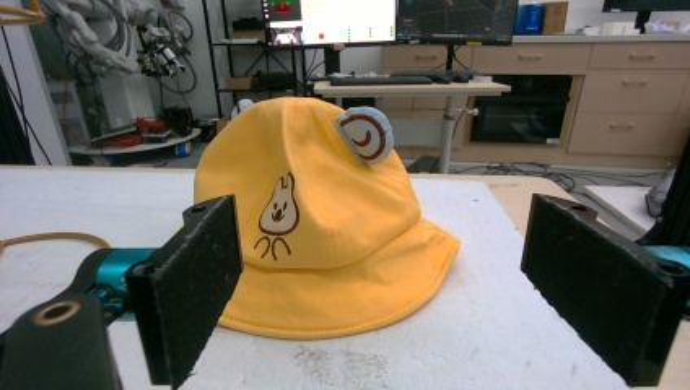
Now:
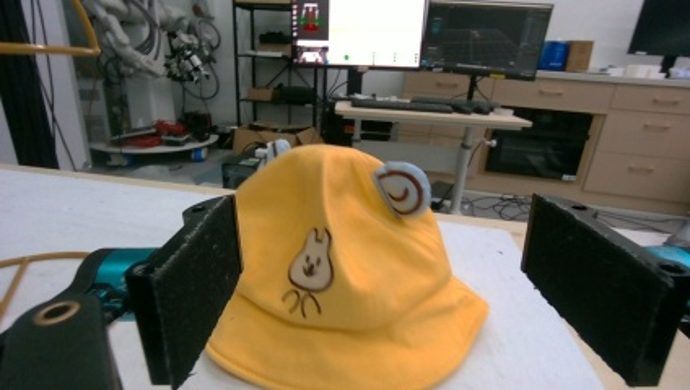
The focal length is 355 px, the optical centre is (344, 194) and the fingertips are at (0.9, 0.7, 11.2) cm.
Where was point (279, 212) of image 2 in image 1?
[246, 166]
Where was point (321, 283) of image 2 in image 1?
[288, 225]
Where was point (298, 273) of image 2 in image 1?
[267, 220]
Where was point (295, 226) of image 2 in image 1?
[262, 178]
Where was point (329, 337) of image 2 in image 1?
[302, 278]
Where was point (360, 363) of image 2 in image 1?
[334, 299]
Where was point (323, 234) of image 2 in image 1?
[287, 180]
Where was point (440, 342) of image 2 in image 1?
[412, 276]
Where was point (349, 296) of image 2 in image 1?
[315, 234]
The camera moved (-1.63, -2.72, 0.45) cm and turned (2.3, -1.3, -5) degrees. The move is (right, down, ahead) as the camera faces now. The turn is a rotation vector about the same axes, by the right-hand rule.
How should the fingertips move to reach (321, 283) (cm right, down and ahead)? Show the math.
In image 1: (288, 225)
Lens distortion: small
Corrected for the turn = (288, 225) rotated by (-2.3, 1.3, 5) degrees = (293, 235)
Shift in y = 235 - 283 = -48 px
Pixels from centre = 235 - 194 = 41 px
Depth = (focal length × move down - pixels from centre × move ahead) / shift = (355 × (-2.72) - 41 × 0.45) / (-48) = (-965.6 - 18.45) / (-48) = -984.05 / (-48) = 20.5 cm
Right of the camera = (x - centre x) × depth / focal length = (321 - 344) × 20.5 / 355 = -1.3 cm
Down from the camera = (y - centre y) × depth / focal length = (283 - 194) × 20.5 / 355 = 5.1 cm
From the fingertips = (right, down, depth) - fingertips = (-1.3, 5.1, 20.5) - (0.9, 0.7, 11.2) = (-2.2, 4.4, 9.3) cm
Is that point where the fingertips would close? no
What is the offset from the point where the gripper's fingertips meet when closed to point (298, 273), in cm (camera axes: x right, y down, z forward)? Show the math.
In image 1: (267, 220)
Lens distortion: small
Corrected for the turn = (267, 220) rotated by (-2.3, 1.3, 5) degrees = (273, 228)
Shift in y = 228 - 273 = -45 px
Pixels from centre = 228 - 194 = 34 px
Depth = (focal length × move down - pixels from centre × move ahead) / shift = (355 × (-2.72) - 34 × 0.45) / (-45) = (-965.6 - 15.3) / (-45) = -980.9 / (-45) = 21.8 cm
Right of the camera = (x - centre x) × depth / focal length = (298 - 344) × 21.8 / 355 = -2.8 cm
Down from the camera = (y - centre y) × depth / focal length = (273 - 194) × 21.8 / 355 = 4.9 cm
From the fingertips = (right, down, depth) - fingertips = (-2.8, 4.9, 21.8) - (0.9, 0.7, 11.2) = (-3.7, 4.2, 10.6) cm
Is that point where the fingertips would close? no
